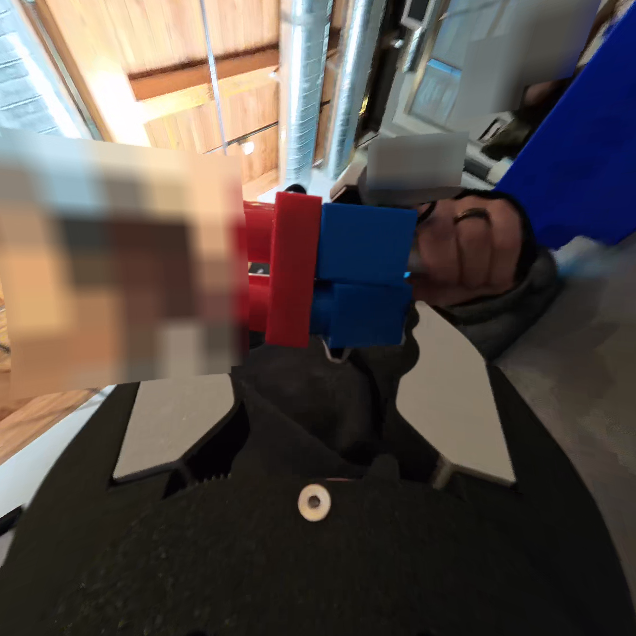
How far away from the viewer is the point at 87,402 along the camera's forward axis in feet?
10.017

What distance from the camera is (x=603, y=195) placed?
19.8 cm

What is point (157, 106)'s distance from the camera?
200.4 centimetres

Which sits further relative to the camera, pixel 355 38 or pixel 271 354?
pixel 355 38

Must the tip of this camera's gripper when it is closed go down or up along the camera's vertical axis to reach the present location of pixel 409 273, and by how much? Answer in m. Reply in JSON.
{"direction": "up", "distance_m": 0.022}

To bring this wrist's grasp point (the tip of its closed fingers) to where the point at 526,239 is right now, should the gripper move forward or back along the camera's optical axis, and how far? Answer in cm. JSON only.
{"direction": "forward", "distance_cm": 2.7}

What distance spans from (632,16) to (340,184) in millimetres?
196

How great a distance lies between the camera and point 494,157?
77.88 inches

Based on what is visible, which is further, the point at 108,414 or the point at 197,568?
the point at 108,414

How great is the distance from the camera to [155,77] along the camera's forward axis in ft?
6.904

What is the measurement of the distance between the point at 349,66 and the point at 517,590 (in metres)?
3.864

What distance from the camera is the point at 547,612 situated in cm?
3.8

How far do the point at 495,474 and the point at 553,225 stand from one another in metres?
0.258

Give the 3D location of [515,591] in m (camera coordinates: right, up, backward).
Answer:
(0.029, -0.041, -0.040)

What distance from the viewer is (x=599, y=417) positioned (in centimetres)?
12.5

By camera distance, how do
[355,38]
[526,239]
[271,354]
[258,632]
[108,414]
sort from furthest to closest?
[355,38] > [271,354] > [526,239] > [108,414] > [258,632]

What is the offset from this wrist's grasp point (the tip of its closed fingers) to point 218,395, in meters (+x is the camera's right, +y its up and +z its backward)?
(-0.027, -0.031, 0.069)

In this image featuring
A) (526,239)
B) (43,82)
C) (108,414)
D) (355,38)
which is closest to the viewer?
(108,414)

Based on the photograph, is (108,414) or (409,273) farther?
(409,273)

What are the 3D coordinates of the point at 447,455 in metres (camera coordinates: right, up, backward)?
(0.030, -0.031, -0.061)

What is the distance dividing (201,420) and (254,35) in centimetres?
373.6

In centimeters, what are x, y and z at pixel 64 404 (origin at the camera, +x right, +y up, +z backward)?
(-275.7, -94.1, -289.8)

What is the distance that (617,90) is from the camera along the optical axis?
0.163 meters

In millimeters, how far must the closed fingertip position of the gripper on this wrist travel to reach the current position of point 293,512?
105

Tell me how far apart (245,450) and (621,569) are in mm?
345

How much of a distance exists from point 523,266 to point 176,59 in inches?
125.06

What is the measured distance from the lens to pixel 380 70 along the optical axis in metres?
4.038
